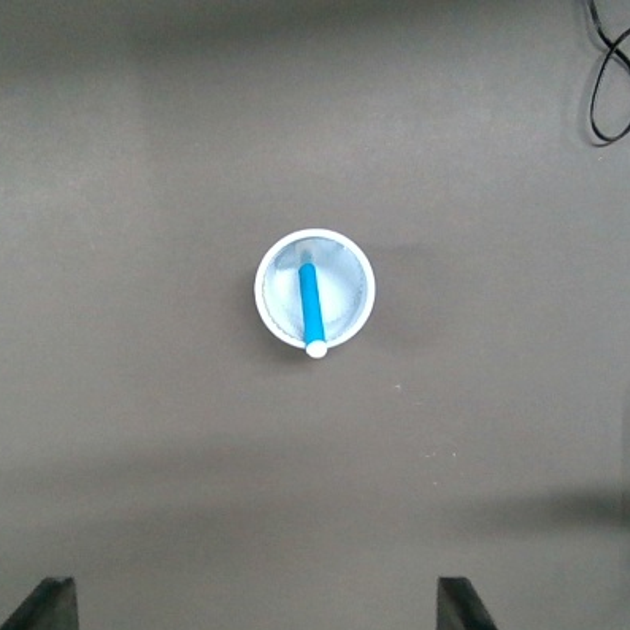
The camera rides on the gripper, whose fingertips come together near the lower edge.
Q: how far are the fingertips from the pale blue cup at column 345, row 292?
41.2 centimetres.
